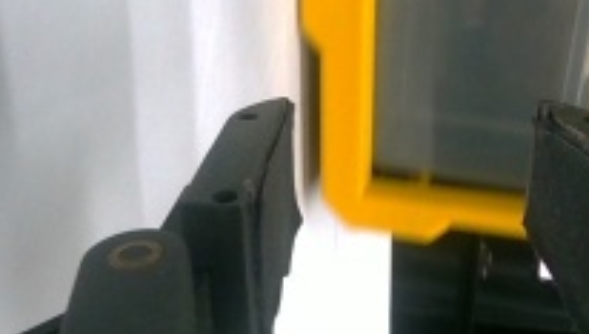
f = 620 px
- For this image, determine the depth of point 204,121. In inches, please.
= 6.4
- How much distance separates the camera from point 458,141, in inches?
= 8.9
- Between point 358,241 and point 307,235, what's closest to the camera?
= point 307,235
